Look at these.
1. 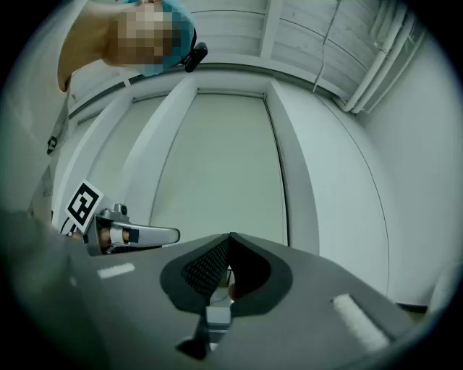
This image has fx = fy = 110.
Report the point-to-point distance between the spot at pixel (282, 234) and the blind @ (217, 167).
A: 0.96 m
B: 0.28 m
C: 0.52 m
C: 0.52 m

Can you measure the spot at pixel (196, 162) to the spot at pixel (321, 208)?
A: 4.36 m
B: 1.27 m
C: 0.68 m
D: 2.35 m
C: 0.68 m

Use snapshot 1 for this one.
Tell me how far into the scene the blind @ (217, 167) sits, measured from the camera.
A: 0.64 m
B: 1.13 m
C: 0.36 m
A: 0.64 m

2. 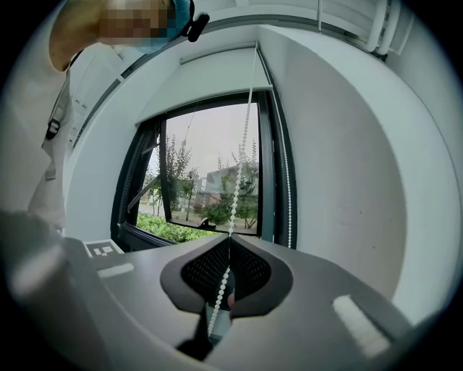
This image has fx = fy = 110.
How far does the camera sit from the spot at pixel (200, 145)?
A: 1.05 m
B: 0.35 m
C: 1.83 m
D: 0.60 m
D: 0.60 m

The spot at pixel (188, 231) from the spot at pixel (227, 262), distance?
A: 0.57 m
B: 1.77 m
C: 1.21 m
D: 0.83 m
D: 0.83 m

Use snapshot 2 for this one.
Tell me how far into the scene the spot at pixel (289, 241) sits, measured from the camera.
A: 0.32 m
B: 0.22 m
B: 0.22 m

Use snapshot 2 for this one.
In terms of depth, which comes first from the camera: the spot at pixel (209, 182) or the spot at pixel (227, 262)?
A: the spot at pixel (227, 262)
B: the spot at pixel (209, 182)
A: the spot at pixel (227, 262)

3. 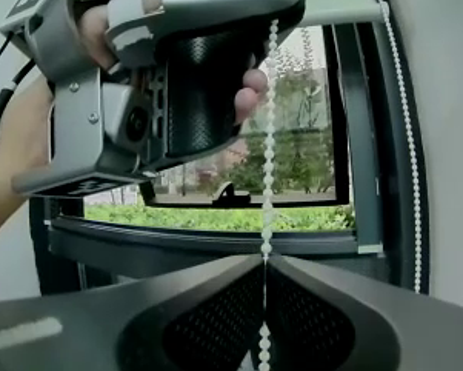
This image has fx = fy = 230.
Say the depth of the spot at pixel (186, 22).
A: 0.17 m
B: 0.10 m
B: 0.10 m

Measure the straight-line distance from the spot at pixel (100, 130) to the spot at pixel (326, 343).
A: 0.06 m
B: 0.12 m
B: 0.12 m

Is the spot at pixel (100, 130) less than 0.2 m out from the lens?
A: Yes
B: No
A: Yes

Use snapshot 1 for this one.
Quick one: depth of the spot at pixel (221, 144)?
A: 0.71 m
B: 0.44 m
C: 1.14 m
A: 0.71 m

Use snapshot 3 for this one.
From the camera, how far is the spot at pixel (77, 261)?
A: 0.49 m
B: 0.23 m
A: 0.49 m

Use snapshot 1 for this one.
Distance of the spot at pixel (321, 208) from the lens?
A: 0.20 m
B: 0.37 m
B: 0.37 m

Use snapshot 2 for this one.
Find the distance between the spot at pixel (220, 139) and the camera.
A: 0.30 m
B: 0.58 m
B: 0.58 m

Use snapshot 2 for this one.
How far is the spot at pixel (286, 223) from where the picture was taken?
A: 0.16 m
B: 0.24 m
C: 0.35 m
B: 0.24 m

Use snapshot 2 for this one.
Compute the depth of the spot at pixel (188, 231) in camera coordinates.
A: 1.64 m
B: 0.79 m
B: 0.79 m

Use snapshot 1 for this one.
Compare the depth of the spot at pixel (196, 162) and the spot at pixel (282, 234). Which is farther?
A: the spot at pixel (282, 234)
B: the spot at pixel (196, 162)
B: the spot at pixel (196, 162)

